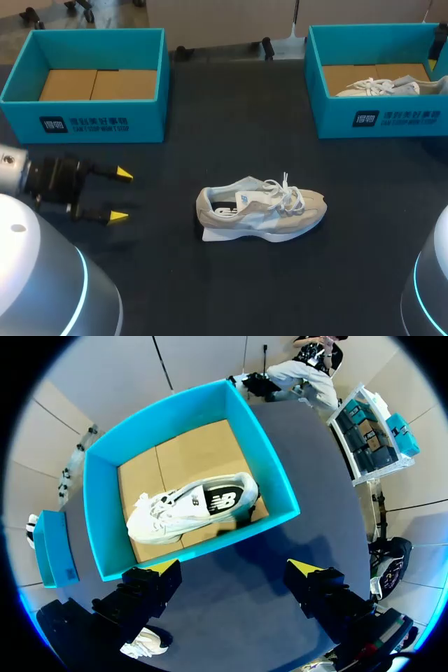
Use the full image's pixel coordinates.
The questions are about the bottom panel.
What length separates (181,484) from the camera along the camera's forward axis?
0.333 m

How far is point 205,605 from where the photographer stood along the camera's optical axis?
1.004ft

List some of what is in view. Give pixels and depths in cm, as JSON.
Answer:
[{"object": "white sneaker", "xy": [192, 505], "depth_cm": 23.0}]

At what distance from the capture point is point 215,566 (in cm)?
31.9

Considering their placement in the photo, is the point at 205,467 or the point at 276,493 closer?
the point at 276,493

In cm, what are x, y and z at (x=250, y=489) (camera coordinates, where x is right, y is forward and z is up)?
(2.5, 21.2, 2.8)

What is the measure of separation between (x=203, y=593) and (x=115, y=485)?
369 mm

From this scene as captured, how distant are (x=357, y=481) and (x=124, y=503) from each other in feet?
5.666

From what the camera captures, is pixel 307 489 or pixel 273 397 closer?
pixel 307 489

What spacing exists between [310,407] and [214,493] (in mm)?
475

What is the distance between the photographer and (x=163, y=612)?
0.972 feet

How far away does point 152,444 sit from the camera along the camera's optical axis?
1.073 ft

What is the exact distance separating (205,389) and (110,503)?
1.125 ft

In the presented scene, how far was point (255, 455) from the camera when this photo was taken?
0.902ft

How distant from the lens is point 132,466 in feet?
1.082

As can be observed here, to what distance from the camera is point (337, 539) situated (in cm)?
33.5

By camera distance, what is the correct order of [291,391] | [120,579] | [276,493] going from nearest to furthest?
1. [276,493]
2. [120,579]
3. [291,391]

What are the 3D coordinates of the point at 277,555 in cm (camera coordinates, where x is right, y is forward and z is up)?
(10.4, 32.7, -11.0)
